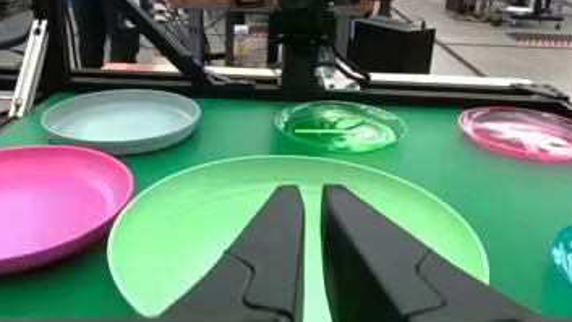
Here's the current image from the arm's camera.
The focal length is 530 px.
Please tell me the depth of the point at x=13, y=240 as seen from the camera. Answer in a sentence.
=> Its depth is about 396 mm.
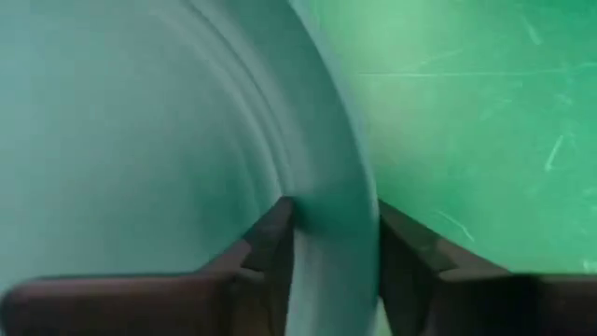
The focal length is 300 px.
Please tell me the depth of the point at x=491, y=244 as seen from the camera. Answer in a sentence.
=> Its depth is about 108 mm.
